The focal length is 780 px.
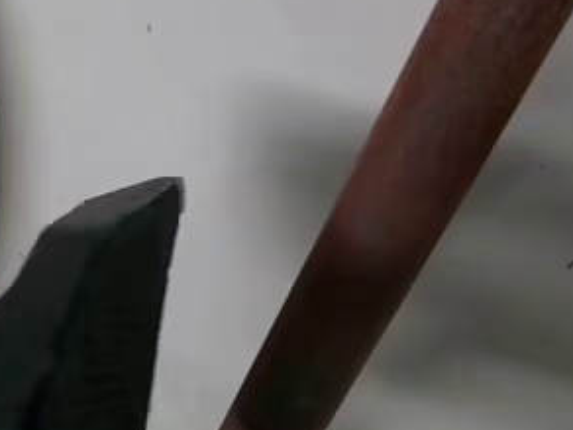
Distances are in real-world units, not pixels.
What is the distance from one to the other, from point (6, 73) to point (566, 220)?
0.098m

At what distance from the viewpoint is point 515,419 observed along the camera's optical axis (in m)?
0.114

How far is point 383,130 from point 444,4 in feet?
0.051

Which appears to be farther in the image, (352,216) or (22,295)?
(352,216)

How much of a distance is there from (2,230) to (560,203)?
10.0 centimetres

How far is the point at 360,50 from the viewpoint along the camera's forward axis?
11.3 cm

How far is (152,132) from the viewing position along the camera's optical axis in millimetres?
131

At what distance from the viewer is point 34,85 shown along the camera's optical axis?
0.453ft

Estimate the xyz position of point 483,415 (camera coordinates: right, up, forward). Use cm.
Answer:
(2.9, -2.9, 11.6)

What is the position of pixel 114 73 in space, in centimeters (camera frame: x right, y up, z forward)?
(-2.9, 2.4, 13.2)

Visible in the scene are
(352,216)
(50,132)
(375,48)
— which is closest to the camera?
(352,216)

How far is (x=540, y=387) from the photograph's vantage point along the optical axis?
0.111 m

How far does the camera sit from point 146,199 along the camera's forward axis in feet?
0.292

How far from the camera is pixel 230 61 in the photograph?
0.401 feet

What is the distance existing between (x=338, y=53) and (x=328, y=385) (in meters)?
0.048

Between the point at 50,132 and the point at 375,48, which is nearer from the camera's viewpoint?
the point at 375,48

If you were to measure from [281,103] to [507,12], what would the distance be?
0.049m

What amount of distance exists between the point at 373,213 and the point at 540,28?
2.8cm

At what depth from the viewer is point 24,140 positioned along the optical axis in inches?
5.56

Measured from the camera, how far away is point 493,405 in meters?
0.115

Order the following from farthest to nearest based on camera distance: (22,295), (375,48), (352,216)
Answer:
(375,48) → (352,216) → (22,295)

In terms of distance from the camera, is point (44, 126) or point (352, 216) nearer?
point (352, 216)

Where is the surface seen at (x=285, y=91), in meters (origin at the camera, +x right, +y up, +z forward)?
(0.000, 0.019, 0.119)
